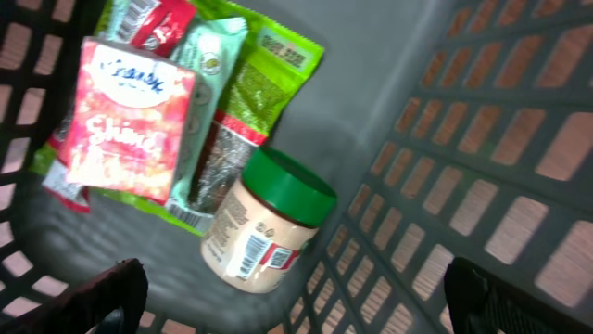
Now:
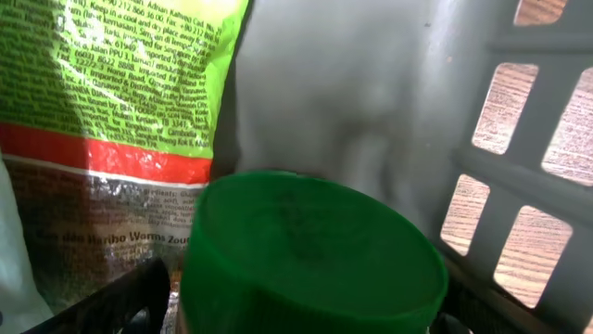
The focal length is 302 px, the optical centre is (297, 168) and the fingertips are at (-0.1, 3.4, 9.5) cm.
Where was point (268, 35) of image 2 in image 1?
[302, 102]
